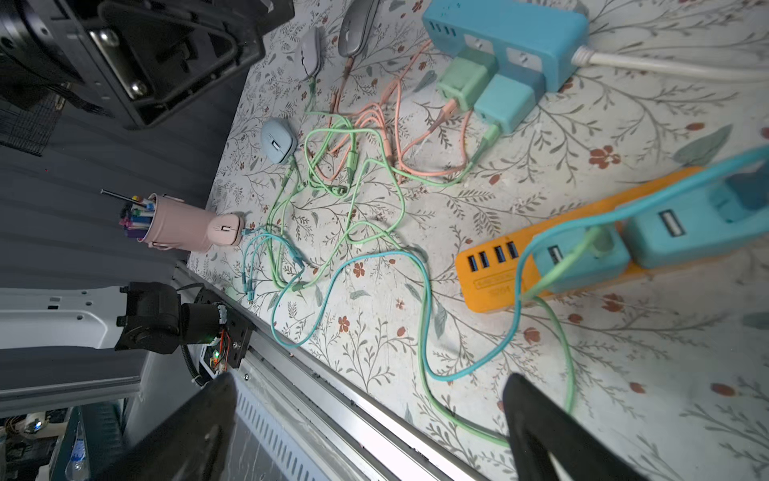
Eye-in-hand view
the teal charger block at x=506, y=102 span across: 42 mm.
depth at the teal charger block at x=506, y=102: 238 mm.
